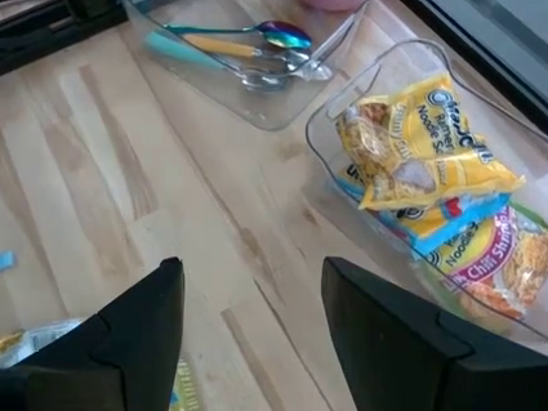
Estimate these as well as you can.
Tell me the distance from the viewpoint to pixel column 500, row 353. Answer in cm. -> 6.6 centimetres
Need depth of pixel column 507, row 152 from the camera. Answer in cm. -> 48.6 centimetres
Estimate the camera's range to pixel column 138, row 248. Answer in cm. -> 41.7 centimetres
